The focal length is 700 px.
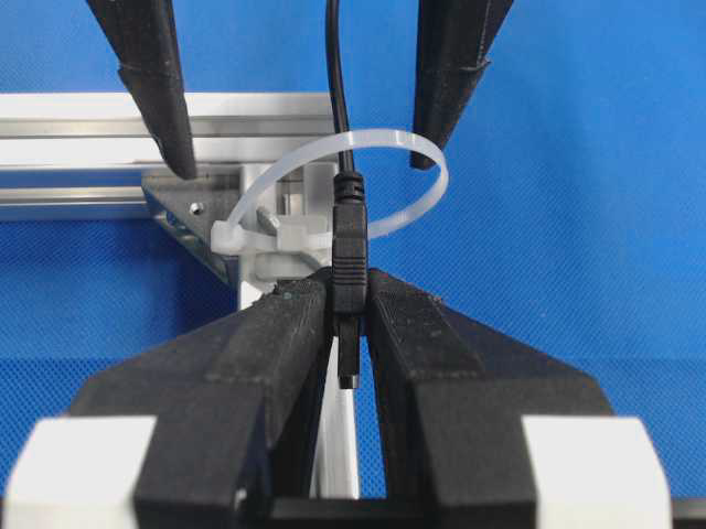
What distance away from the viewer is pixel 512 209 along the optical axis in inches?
9.73

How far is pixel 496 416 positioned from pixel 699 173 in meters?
0.232

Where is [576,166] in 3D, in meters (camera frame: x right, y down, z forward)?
(0.087, -0.034, 0.258)

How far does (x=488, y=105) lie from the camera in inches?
10.60

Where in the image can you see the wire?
(348, 247)

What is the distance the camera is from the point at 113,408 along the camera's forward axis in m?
0.070

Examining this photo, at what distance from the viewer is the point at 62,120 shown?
0.219m

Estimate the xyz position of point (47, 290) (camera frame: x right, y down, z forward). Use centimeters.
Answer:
(-9.2, 1.0, 22.0)

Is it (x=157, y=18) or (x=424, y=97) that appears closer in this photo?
(x=157, y=18)

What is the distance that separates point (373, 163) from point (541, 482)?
198mm

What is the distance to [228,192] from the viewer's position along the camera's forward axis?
0.214 meters

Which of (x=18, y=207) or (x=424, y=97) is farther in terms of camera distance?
(x=18, y=207)

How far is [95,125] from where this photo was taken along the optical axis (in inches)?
8.62

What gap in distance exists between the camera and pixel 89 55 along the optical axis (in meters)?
0.262

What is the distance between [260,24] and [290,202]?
0.337 feet

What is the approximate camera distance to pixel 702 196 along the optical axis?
0.841 feet

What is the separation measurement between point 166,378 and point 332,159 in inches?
5.78

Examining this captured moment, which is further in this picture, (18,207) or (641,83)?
(641,83)
